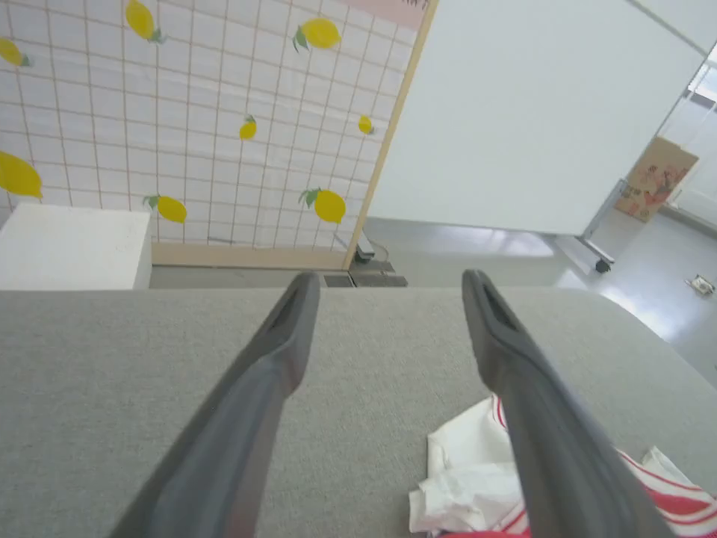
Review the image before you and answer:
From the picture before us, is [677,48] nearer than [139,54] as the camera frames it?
No

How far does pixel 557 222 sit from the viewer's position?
4.960 ft

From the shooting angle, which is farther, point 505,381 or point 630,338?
point 630,338

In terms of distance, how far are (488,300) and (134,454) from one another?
23.5 cm

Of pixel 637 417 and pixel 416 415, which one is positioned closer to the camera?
pixel 416 415

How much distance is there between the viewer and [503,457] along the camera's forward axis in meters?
0.289

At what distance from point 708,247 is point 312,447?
328.4 cm

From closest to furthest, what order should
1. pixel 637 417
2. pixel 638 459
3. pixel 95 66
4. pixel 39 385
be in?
pixel 39 385 < pixel 638 459 < pixel 637 417 < pixel 95 66

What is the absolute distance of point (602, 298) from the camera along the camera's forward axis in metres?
0.603

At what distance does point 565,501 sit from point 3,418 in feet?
0.978

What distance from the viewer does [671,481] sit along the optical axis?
1.048ft

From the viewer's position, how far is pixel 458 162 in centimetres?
114.2

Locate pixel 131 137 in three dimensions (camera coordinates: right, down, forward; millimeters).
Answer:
(-405, -237, 651)

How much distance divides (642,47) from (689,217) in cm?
227.7

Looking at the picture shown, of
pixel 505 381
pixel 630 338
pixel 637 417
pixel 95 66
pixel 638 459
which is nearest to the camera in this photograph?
pixel 505 381

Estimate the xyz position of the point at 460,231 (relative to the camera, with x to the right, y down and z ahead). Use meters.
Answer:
(0.419, -0.157, 1.467)

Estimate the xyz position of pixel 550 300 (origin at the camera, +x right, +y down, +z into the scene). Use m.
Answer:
(0.291, 0.048, 0.537)

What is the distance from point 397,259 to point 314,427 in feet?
3.042

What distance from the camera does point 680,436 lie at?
374 mm

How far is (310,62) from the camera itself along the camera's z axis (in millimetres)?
659

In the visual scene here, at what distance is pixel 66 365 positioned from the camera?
0.255 meters

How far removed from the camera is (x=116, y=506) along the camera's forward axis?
0.199 metres

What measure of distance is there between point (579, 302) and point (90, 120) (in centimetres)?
86.9
